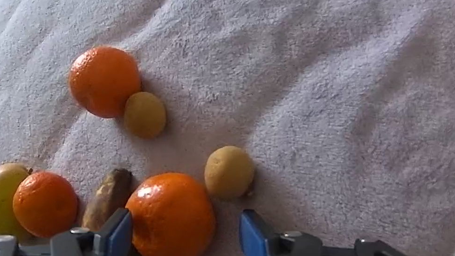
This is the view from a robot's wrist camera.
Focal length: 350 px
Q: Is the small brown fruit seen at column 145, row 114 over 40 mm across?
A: no
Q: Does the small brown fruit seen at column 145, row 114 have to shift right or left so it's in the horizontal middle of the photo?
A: right
